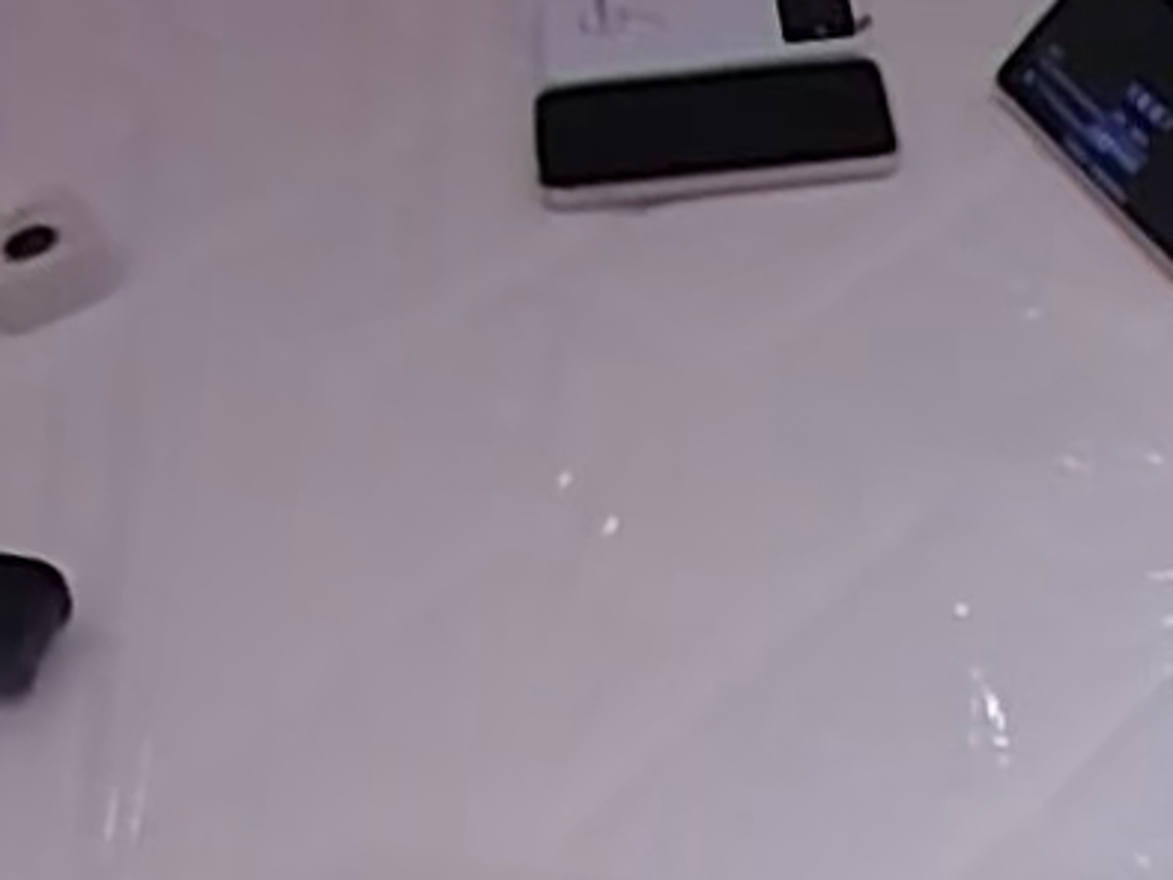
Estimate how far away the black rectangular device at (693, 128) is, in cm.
87.6
